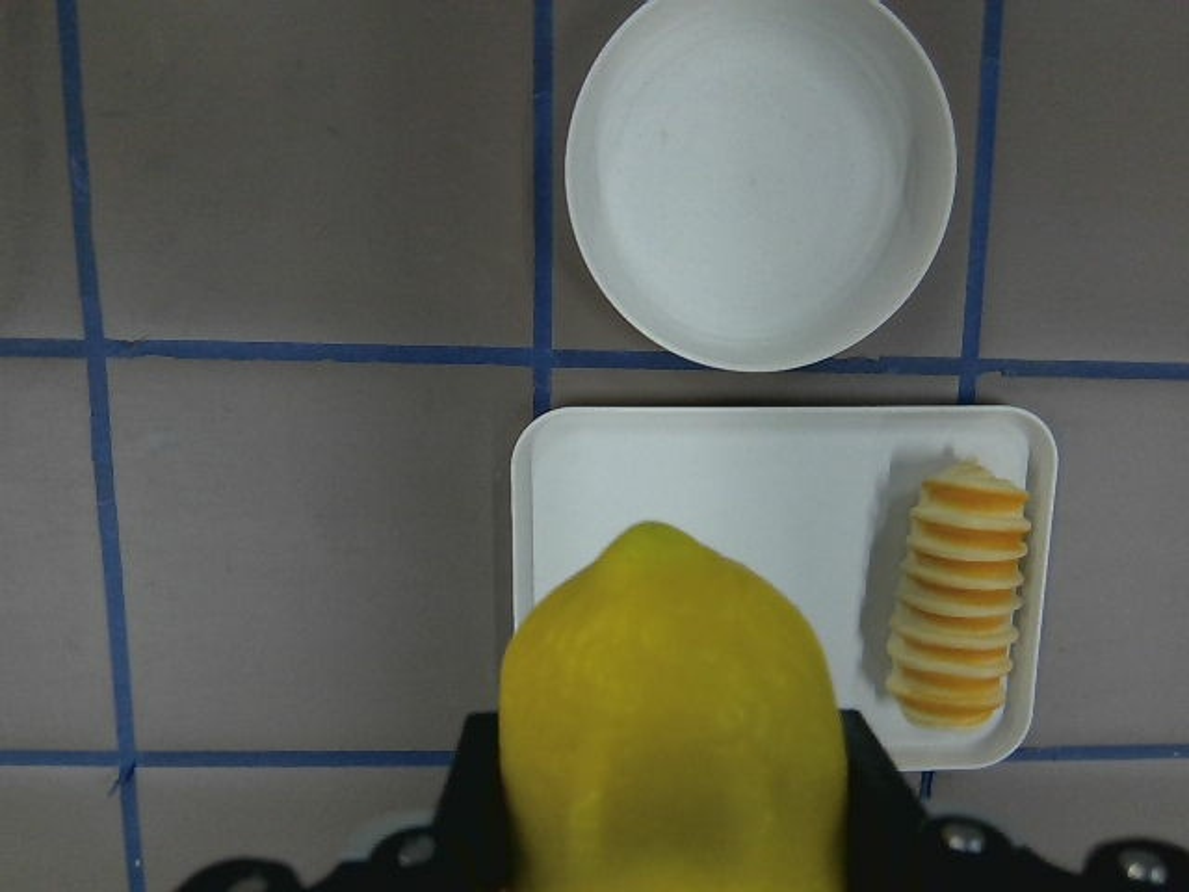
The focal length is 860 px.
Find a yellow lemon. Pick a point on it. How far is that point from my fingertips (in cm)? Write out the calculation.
Where the fingertips would meet: at (661, 757), depth ≈ 16.0 cm
Yellow lemon: at (675, 751), depth ≈ 12.7 cm
Ahead = object depth - fingertip depth = 12.7 - 16.0 = -3.3 cm
Right of the fingertips ≈ 0.0 cm
Down from the fingertips ≈ -1.3 cm
Total distance = √(ahead² + right² + down²) = √((-3.3)² + 0.0² + (-1.3)²) = 3.5 cm
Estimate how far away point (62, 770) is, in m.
0.503
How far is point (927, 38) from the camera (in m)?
0.450
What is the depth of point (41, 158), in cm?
44.1
